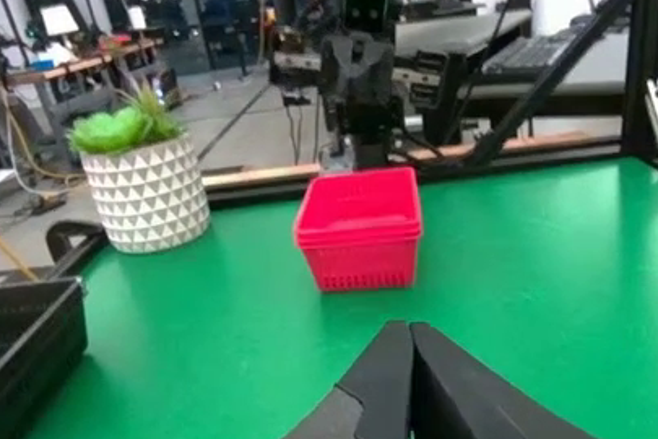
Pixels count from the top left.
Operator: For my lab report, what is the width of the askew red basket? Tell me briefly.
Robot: Close to 11.1 cm.
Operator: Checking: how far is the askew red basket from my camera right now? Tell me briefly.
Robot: 46.1 cm or so.
